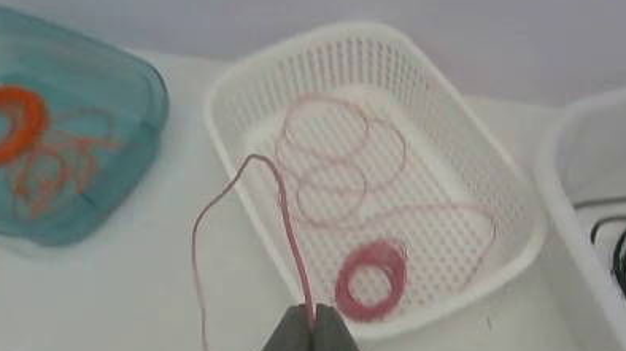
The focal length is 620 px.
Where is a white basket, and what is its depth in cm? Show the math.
Position in the image: (458, 177)
Edges: (295, 225), (466, 107)
Apparent size = sqrt((466 - 295)^2 + (225 - 107)^2) = 208 px
True size ≈ 21.2 cm
Distance from the camera = focal length * true size / apparent size = 620 * 21.2 / 208 = 63.2 cm
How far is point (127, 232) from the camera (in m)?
0.680
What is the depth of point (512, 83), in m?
0.708
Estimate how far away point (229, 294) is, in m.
0.630
